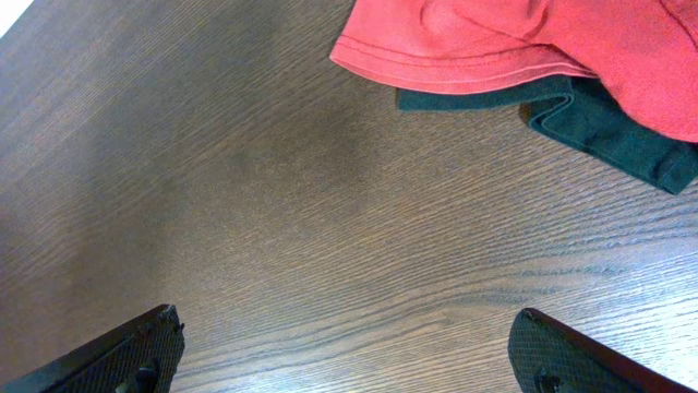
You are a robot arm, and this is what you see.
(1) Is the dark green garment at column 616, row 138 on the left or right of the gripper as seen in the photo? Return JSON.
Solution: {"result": "right"}
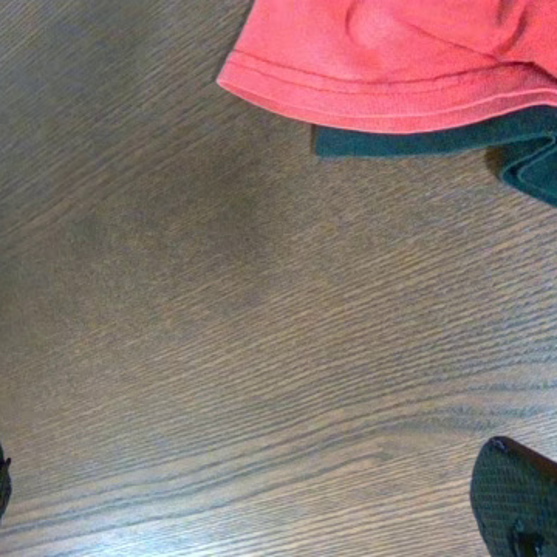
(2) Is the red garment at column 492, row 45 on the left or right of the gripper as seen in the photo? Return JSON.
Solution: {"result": "right"}
